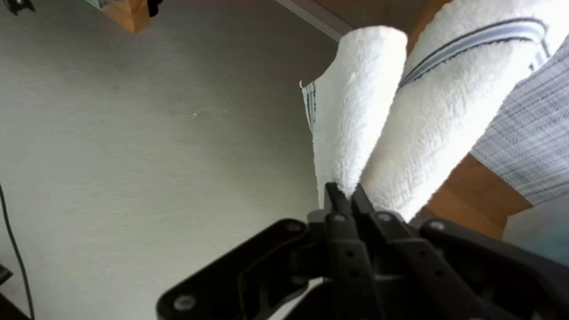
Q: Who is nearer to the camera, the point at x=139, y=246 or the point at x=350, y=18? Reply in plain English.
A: It's the point at x=139, y=246.
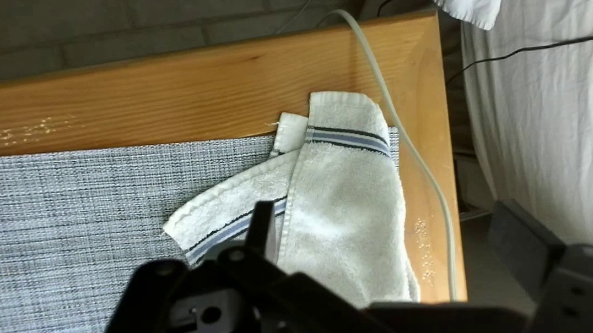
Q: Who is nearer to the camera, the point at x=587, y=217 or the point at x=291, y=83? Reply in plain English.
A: It's the point at x=291, y=83.
